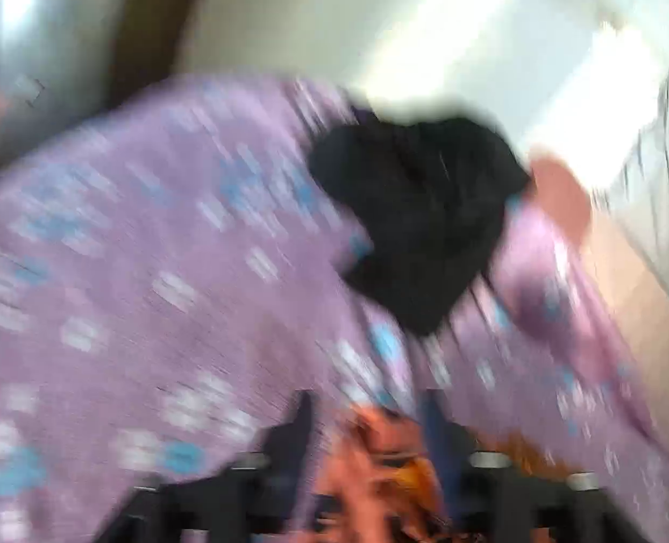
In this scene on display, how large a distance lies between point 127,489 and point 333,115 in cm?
50.1

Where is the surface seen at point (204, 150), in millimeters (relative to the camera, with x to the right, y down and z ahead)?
(-144, -135, 328)

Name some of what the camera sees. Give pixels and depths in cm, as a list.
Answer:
- orange garment (393, 536): 13.1 cm

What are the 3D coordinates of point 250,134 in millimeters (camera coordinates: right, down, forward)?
(-105, -170, 375)

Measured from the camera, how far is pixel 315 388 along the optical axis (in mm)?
211

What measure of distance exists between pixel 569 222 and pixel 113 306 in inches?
20.34

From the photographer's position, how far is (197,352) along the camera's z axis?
19.3 cm

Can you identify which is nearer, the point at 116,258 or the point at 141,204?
the point at 116,258

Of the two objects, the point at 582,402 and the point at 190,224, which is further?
the point at 582,402

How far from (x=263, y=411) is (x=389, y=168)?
0.780 ft

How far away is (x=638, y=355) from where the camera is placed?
1.115 feet

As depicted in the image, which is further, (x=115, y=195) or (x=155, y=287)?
(x=115, y=195)

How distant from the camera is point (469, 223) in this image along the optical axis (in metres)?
0.354

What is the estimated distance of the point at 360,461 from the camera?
15.8cm

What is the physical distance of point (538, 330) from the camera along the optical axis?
0.375 m

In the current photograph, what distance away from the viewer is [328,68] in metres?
0.641

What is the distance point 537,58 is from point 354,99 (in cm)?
36.6

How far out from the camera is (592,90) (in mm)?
417
